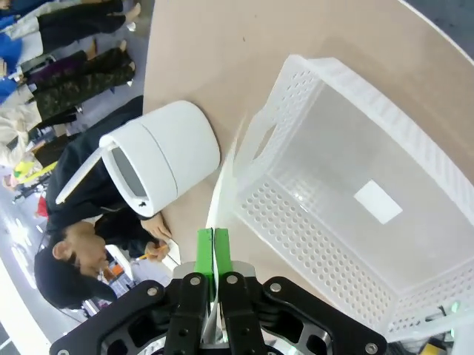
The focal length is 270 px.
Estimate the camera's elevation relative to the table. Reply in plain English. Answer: The camera is at 25.1 cm.
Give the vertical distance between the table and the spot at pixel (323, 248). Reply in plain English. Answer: It's 3.0 cm up.
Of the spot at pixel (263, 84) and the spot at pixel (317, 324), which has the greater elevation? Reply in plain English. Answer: It's the spot at pixel (317, 324).
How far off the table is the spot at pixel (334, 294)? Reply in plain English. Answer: It's 7.0 cm up.
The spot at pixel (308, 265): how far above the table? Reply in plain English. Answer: Its height is 6.3 cm.
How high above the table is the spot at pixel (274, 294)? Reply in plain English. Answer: Its height is 20.7 cm.
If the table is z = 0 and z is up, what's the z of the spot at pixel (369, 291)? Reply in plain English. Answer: Its height is 3.1 cm.
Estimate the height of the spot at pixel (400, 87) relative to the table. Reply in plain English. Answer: Its height is 0.0 cm.
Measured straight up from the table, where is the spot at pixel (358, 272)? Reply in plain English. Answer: It's 2.2 cm up.
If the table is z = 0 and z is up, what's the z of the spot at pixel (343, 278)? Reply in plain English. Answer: Its height is 4.3 cm.
